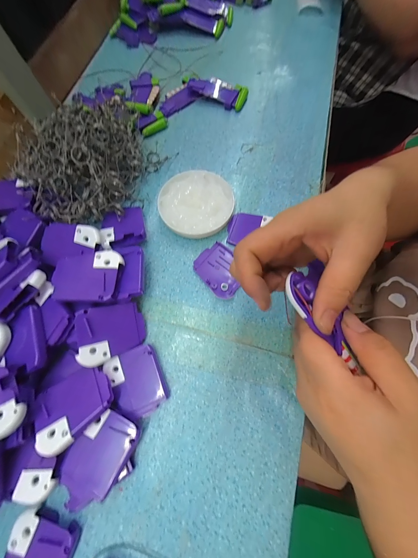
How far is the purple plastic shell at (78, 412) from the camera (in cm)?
19.1
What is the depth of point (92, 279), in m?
0.214
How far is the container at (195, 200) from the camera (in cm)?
27.7
